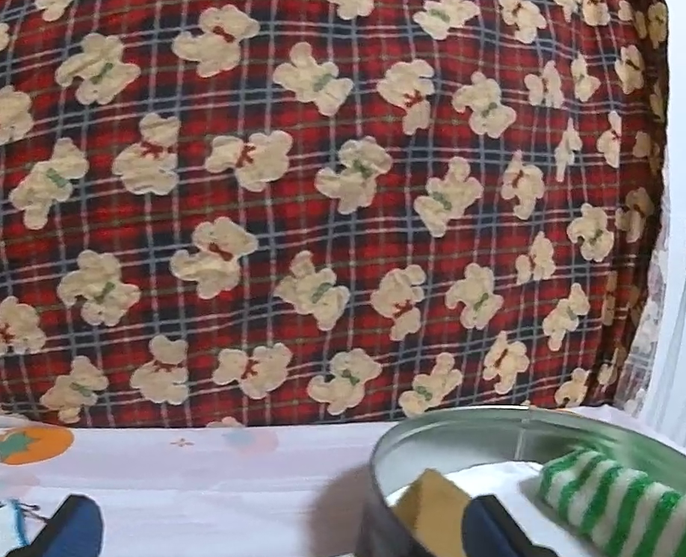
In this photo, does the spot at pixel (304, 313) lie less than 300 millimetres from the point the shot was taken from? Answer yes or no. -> No.
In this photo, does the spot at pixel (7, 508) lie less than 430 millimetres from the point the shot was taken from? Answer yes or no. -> Yes.
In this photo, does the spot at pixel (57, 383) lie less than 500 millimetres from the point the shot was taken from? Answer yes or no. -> Yes.
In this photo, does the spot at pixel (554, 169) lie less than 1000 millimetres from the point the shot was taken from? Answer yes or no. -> Yes.
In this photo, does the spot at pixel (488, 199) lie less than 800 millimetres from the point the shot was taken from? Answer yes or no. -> Yes.
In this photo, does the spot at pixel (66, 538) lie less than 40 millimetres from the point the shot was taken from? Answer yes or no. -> No.
